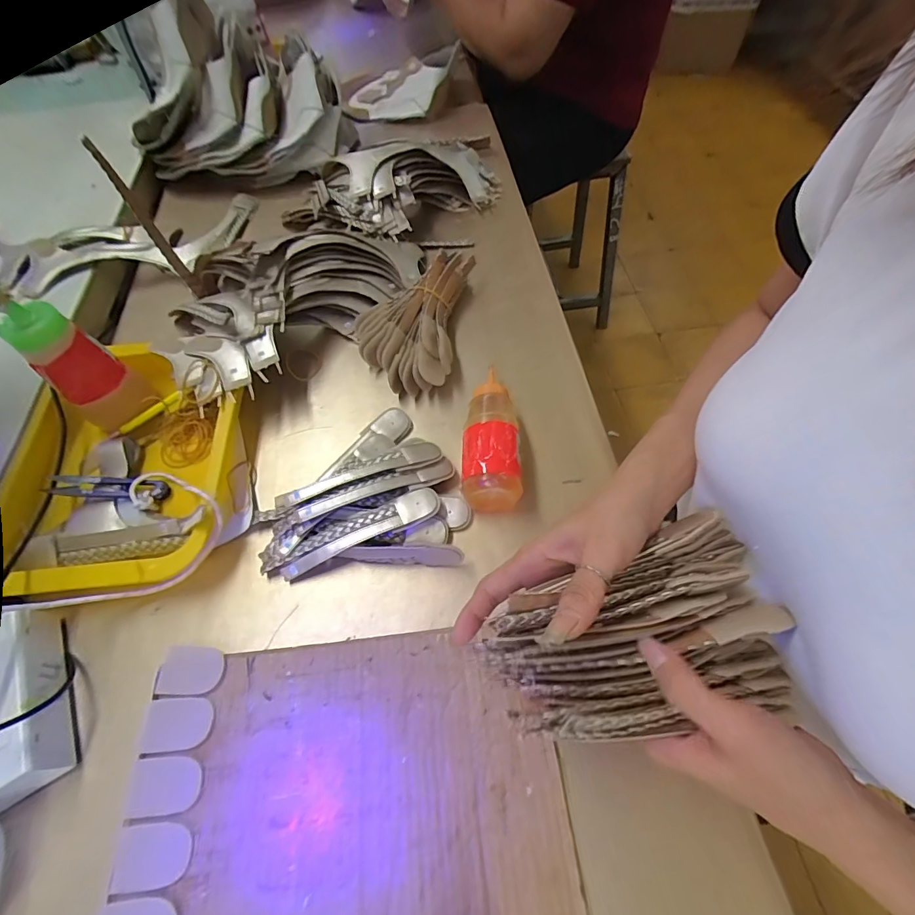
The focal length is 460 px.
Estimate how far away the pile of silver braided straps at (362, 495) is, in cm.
40.5
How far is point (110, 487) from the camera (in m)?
0.41
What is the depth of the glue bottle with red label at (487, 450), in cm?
41.9
